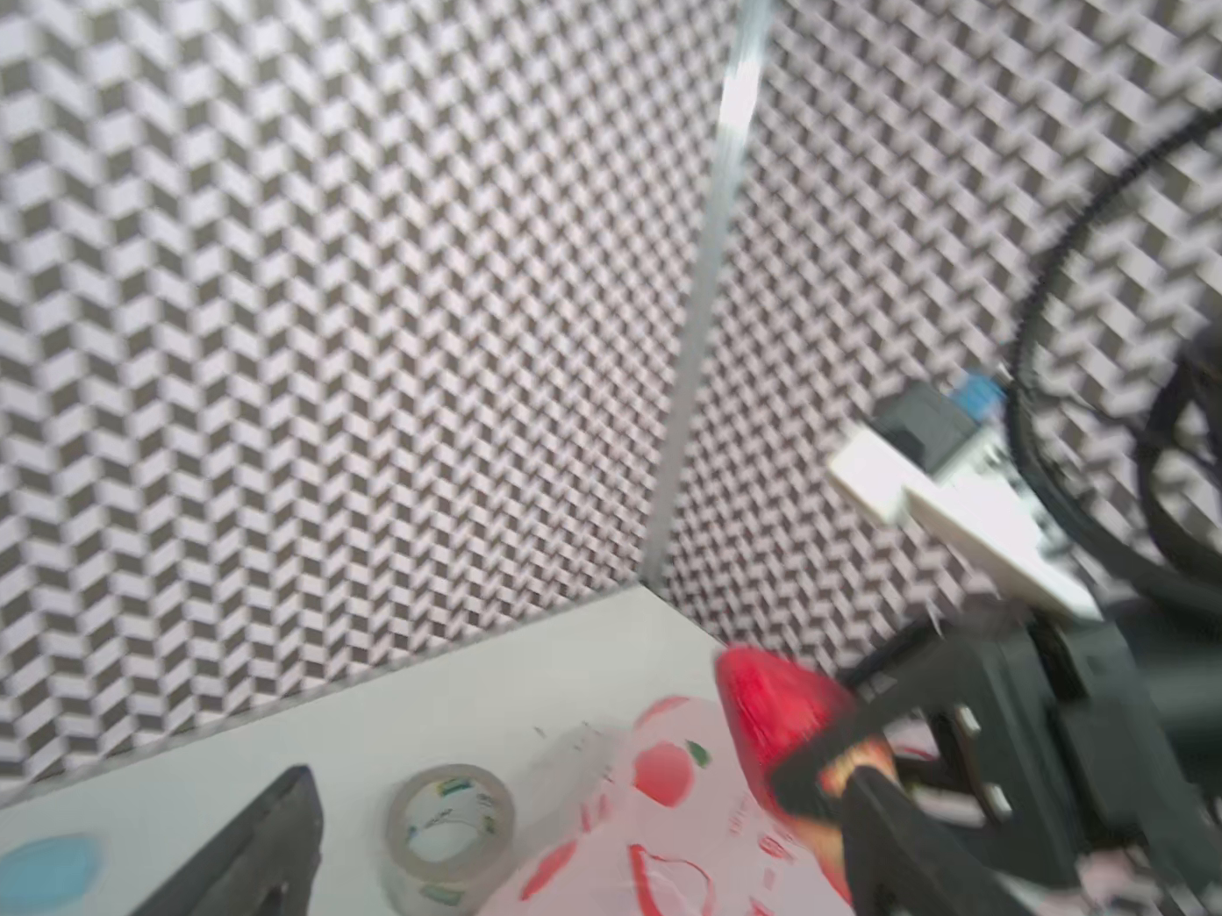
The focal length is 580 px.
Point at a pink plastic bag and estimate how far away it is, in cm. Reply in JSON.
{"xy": [671, 861], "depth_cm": 37.2}
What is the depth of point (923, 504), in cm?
20.5
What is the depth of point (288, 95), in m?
0.466
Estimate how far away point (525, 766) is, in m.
0.576
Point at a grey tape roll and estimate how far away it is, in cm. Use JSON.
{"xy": [448, 828], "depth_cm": 50.0}
